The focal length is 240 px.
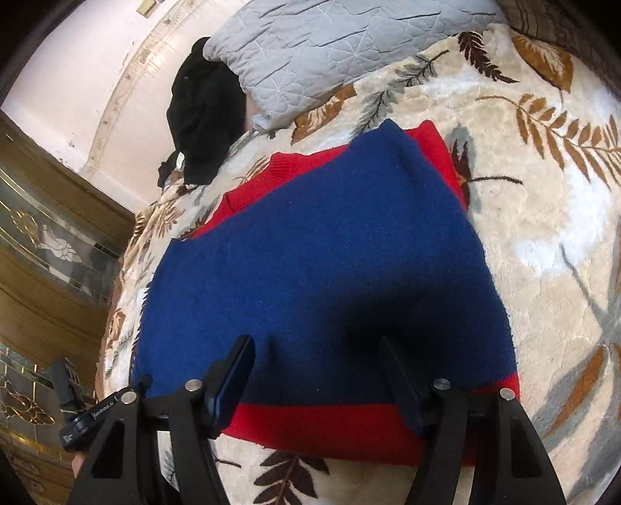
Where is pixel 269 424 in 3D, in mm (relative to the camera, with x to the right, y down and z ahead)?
(-28, 91, 122)

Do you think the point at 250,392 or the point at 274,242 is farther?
the point at 274,242

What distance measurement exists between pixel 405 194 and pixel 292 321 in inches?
4.20

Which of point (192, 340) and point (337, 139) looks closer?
point (192, 340)

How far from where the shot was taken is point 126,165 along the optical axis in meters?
0.87

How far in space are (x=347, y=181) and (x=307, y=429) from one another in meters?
0.17

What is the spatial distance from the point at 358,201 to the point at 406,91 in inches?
7.46

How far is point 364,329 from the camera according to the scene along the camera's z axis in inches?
4.75

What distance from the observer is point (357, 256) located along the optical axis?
13.8 cm

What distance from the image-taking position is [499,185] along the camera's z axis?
120mm

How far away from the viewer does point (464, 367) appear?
87mm

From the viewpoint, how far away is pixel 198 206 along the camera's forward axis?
1.481 ft

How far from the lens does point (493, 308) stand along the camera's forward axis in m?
0.09

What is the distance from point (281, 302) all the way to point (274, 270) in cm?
2.6

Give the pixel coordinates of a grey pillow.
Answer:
[330, 51]

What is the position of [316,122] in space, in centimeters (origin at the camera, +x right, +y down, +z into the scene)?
(0.3, -23.1, 31.5)

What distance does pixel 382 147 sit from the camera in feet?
0.55

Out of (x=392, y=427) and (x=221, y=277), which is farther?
(x=221, y=277)
